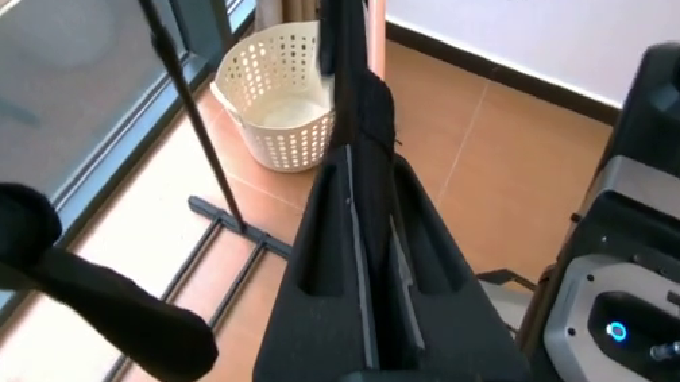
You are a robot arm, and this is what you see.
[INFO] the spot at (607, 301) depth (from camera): 44 cm.
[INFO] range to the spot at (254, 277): 131 cm.
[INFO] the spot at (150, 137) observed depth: 150 cm.
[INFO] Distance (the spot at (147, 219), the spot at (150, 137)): 30 cm.
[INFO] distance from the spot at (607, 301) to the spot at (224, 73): 113 cm.
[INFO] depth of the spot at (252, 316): 126 cm.
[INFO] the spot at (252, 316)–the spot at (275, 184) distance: 43 cm.
